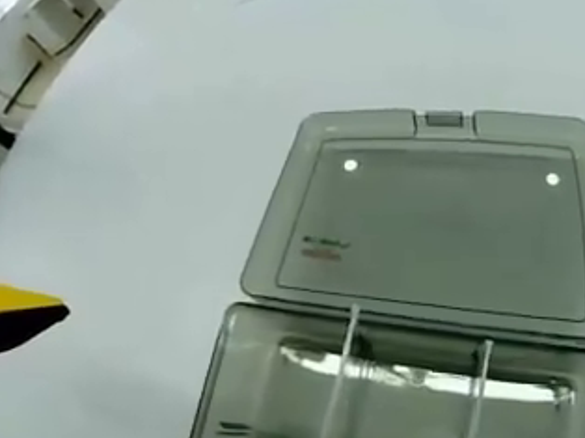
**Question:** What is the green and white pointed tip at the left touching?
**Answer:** The tip is yellow and black, and it isn't visibly touching anything.

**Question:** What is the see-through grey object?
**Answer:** A plastic box with dividers

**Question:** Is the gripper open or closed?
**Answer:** It can't be told, as only one pointed tip is in view at the left edge.

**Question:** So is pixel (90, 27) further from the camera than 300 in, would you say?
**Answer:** no

